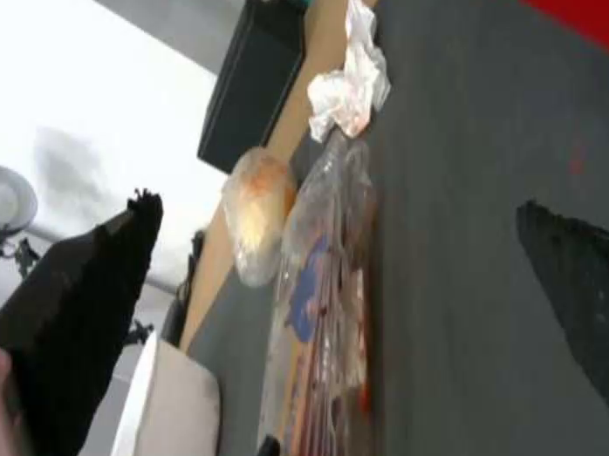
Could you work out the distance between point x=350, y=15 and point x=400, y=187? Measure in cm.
Best guess: 16.8 cm.

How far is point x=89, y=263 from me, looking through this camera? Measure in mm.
94 mm.

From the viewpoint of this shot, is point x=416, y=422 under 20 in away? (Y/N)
Y

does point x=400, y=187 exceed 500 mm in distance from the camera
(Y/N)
N

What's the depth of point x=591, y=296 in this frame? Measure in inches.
It's 3.7 in away.

